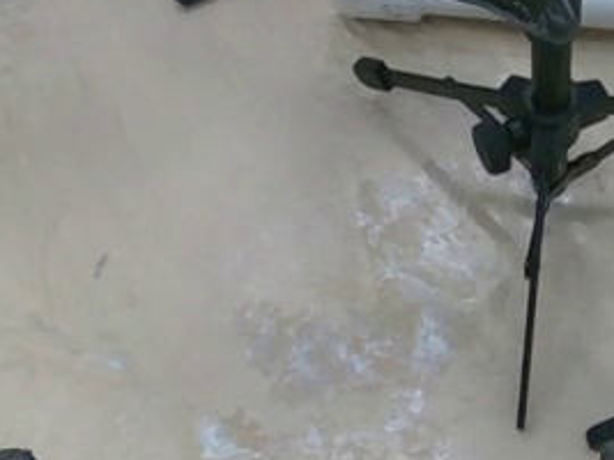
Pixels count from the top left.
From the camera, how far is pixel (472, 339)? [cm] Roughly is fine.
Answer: 42 cm or so.
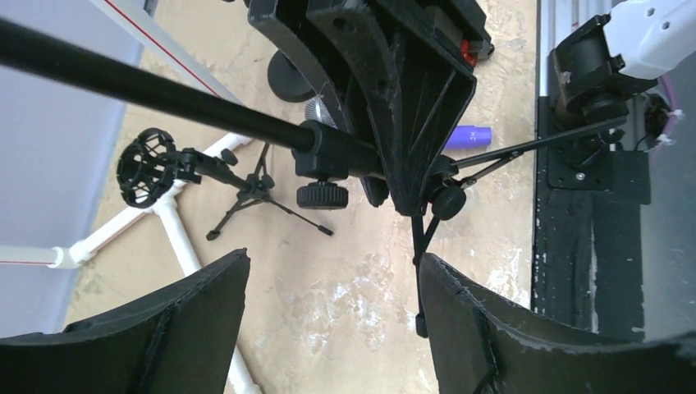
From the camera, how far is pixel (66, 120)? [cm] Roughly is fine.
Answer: 59 cm or so.
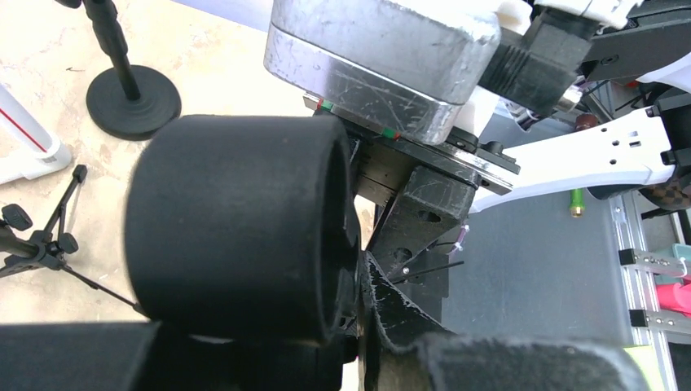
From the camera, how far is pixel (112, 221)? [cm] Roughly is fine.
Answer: 42 cm or so.
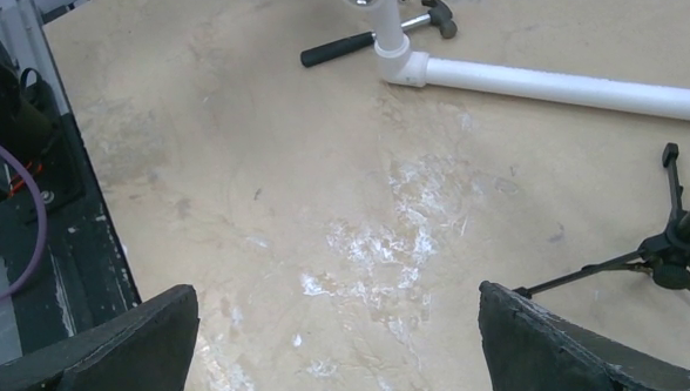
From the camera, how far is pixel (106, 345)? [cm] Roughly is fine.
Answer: 9 cm or so.
